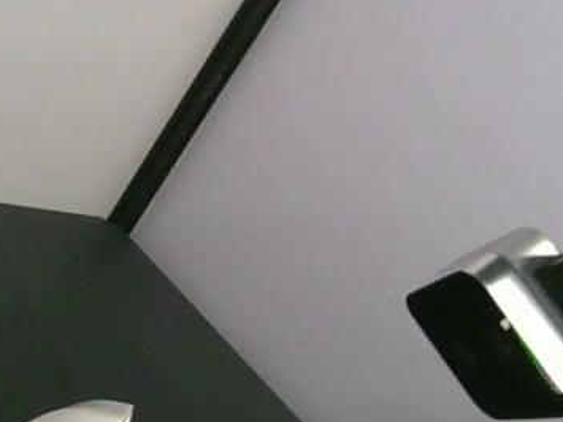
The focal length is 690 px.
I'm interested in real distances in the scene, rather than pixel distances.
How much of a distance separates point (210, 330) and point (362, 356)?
0.575ft

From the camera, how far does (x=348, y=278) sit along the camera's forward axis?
2.569ft

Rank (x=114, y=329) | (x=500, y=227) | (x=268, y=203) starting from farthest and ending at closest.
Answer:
1. (x=268, y=203)
2. (x=500, y=227)
3. (x=114, y=329)

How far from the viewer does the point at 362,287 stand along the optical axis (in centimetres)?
77.6

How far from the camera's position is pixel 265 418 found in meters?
0.705

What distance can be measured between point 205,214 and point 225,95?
0.507 ft

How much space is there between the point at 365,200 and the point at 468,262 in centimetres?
61.2

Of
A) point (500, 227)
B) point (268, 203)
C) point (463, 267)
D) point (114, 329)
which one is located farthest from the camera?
point (268, 203)

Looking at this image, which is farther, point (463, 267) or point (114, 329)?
point (114, 329)

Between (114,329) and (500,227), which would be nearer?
(114,329)

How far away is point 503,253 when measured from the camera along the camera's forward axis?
0.174 metres

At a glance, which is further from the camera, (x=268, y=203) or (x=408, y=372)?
(x=268, y=203)

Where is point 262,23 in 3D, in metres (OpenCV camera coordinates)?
(-0.027, -0.232, 0.871)

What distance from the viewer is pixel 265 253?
83.4 cm

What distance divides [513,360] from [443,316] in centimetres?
2.1

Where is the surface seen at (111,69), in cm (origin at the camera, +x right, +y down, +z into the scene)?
(-19.4, -16.1, 77.3)

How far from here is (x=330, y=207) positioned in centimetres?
80.6

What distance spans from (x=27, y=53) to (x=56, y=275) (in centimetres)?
22.8

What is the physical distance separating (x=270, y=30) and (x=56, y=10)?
289mm

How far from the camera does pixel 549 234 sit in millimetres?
699

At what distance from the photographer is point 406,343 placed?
2.443 feet

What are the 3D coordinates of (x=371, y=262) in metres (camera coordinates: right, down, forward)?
(0.095, 0.057, 0.775)

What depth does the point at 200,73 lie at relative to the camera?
88.6cm
